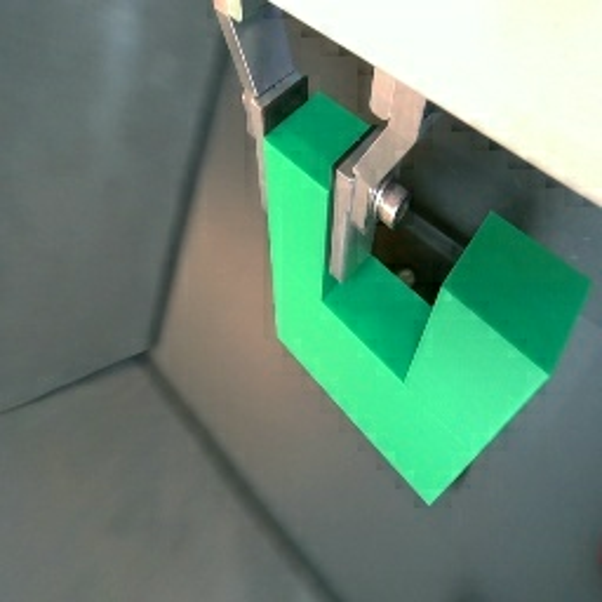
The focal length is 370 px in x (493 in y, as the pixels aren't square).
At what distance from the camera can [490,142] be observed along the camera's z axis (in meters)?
0.204

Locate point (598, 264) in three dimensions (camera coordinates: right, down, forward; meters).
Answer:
(0.154, -0.014, 0.185)

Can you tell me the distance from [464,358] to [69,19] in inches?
12.38

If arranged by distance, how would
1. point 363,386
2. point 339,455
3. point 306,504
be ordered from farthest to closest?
point 306,504
point 339,455
point 363,386

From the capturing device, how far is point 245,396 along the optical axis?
1.052 ft

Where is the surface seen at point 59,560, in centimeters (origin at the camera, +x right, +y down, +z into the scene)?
(-20.6, 17.2, 31.9)

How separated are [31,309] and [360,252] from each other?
33.5 centimetres

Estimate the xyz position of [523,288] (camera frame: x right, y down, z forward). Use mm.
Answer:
(63, -3, 100)

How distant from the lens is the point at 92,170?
0.305m

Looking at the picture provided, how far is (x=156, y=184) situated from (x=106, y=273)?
82mm

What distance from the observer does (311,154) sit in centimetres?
12.7

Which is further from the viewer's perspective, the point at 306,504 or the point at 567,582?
the point at 306,504

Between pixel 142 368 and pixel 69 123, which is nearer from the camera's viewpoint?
pixel 69 123

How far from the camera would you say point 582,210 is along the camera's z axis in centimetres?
18.6

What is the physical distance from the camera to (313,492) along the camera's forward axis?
0.294 m

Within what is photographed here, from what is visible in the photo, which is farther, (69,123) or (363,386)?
(69,123)

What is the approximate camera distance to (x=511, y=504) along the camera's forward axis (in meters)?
0.218

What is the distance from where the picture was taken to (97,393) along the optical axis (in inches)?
14.86

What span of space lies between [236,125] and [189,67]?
5.0cm

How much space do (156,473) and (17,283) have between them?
7.13 inches

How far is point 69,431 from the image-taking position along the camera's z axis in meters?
0.364

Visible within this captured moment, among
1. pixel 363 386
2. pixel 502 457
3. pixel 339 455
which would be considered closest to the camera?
pixel 363 386

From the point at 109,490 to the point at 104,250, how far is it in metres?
0.167
